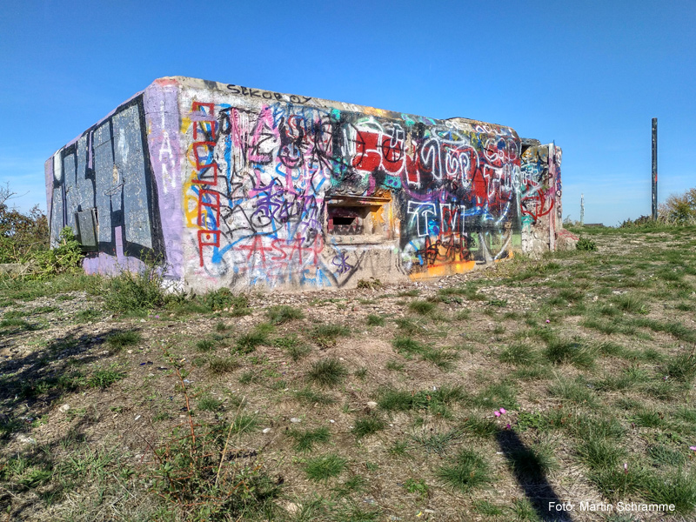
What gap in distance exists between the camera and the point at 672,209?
2080 centimetres

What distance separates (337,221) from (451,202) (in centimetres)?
262

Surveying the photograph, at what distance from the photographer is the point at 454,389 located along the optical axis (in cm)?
328

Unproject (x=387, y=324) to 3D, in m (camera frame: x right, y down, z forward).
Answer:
(0.48, 0.77, 5.11)

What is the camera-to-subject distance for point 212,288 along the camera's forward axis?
6.20m

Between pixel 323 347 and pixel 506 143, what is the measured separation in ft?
26.2

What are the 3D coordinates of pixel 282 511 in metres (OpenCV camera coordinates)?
(-0.33, 1.27, 2.14)

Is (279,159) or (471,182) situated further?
(471,182)

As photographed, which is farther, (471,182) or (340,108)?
(471,182)

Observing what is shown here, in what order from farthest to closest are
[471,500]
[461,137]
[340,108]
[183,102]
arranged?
[461,137], [340,108], [183,102], [471,500]

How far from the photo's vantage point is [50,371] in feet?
12.1

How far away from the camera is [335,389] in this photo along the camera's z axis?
3.41 m

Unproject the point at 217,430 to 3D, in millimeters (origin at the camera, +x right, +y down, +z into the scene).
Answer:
(-830, 1079, 2682)

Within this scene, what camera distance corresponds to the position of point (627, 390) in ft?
10.8

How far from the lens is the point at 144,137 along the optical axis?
6.35 meters

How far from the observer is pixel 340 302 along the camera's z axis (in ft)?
20.9

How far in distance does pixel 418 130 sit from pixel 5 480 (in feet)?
25.5

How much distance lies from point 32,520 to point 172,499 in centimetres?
71

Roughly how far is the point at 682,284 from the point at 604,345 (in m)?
3.44

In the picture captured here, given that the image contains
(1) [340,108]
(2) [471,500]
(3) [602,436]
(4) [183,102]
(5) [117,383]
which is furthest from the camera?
(1) [340,108]

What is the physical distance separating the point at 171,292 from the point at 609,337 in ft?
18.1

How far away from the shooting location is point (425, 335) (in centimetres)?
468

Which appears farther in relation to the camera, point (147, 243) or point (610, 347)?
point (147, 243)
